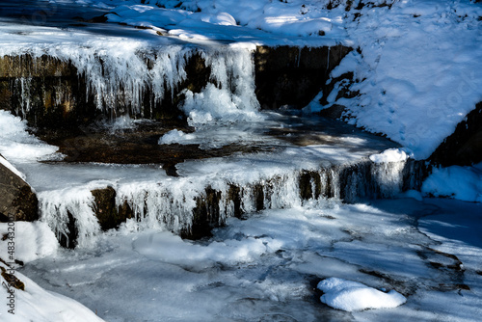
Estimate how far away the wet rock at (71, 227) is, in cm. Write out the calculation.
Endpoints: (68, 210), (66, 248)
True size ≈ 31.6 cm
Size in the image = √((68 − 66)² + (248 − 210)²) = 38 px
Focal length ≈ 460 px
Depth = focal length × true size / size in the image = 460 × 31.6 / 38 = 382.5 cm
